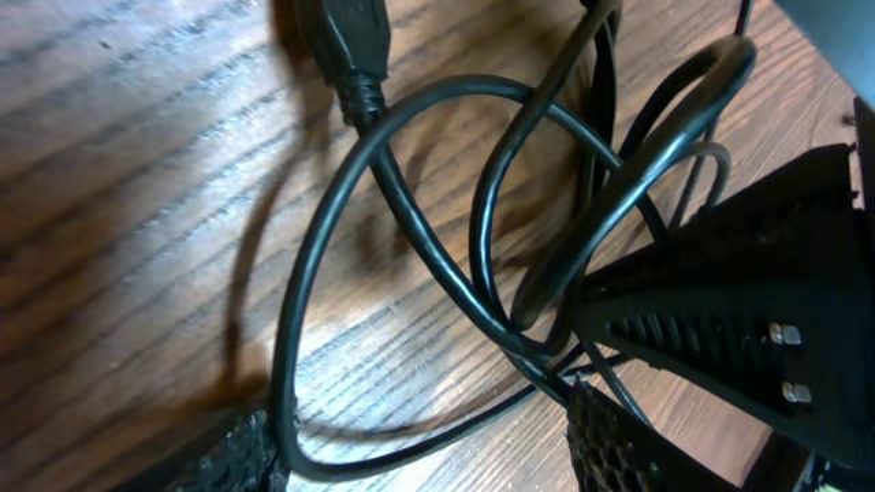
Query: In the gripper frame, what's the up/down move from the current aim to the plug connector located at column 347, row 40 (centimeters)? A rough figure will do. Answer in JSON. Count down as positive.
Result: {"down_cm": -7}
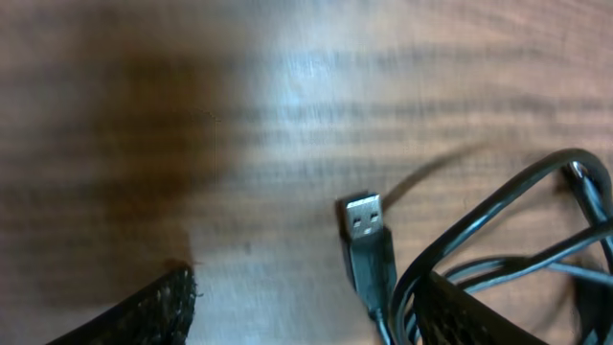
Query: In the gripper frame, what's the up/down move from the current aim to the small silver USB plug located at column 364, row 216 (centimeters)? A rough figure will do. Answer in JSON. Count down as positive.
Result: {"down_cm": -1}
